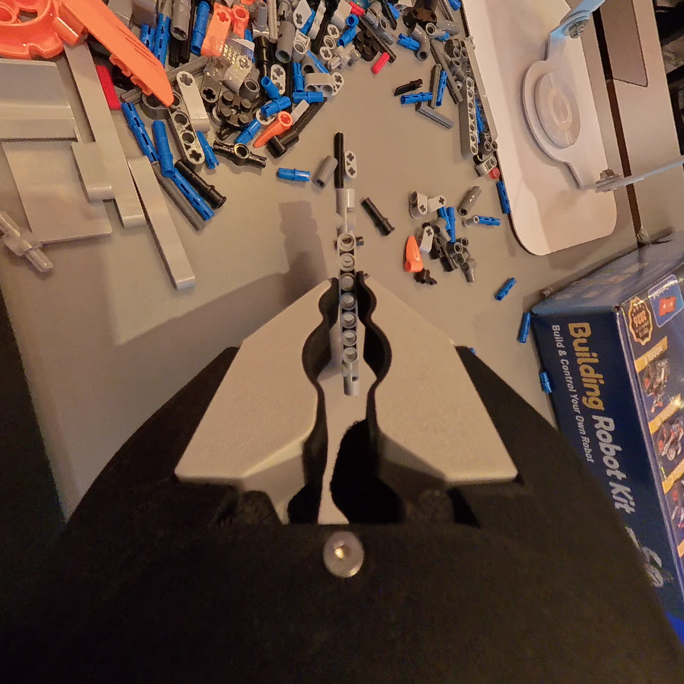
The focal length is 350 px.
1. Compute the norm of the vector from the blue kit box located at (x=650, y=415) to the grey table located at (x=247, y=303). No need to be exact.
Estimated: 26 cm.
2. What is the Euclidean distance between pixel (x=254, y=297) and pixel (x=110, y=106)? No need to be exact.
Estimated: 9 cm.
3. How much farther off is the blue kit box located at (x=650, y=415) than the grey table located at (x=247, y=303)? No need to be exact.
It's 7 cm farther away.
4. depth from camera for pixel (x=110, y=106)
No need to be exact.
Maybe 13 cm.
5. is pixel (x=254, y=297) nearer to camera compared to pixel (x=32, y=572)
Nope.
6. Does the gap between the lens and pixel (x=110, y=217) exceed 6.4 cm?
Yep.
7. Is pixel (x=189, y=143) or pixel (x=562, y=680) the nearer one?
The closer one is pixel (x=562, y=680).
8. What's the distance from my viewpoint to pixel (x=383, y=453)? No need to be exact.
Depth: 7 cm.
